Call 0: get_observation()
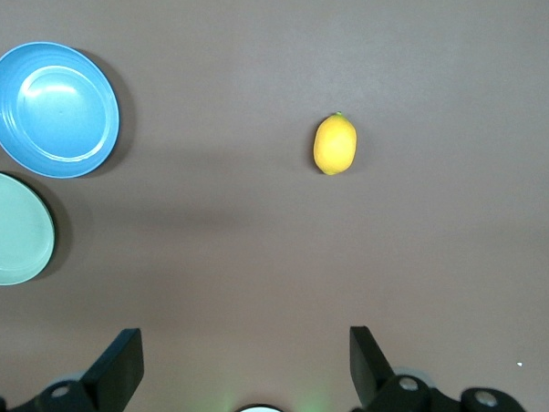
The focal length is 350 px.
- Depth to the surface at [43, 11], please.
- Around 51.0 cm
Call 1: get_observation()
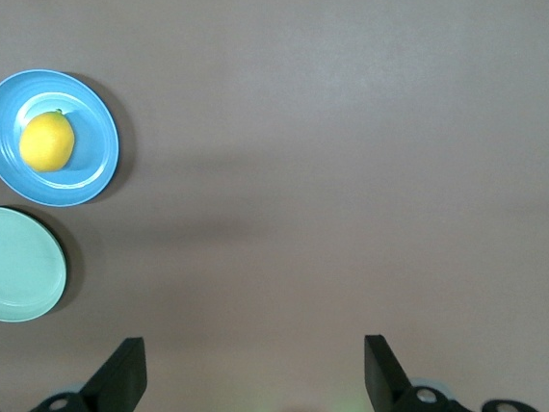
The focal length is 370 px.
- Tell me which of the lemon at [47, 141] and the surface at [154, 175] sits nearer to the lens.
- The lemon at [47, 141]
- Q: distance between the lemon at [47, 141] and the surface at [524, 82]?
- Around 67.4 cm
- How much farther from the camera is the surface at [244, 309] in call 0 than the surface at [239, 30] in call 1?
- 9.2 cm
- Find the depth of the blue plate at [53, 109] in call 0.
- Around 53.2 cm
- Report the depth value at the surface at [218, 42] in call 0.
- Around 51.9 cm
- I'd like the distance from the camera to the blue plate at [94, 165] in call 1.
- Around 56.4 cm
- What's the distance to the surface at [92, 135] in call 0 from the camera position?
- Around 53.9 cm
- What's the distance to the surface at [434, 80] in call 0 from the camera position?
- Around 53.1 cm
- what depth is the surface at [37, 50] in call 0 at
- Around 50.4 cm
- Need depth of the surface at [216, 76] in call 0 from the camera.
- Around 53.1 cm
